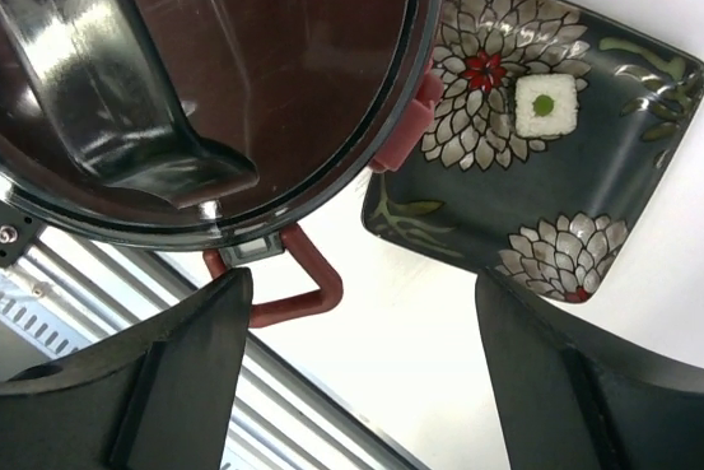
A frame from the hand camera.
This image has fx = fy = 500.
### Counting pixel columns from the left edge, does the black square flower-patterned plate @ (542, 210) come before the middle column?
No

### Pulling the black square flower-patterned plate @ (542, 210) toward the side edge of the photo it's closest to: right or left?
Right

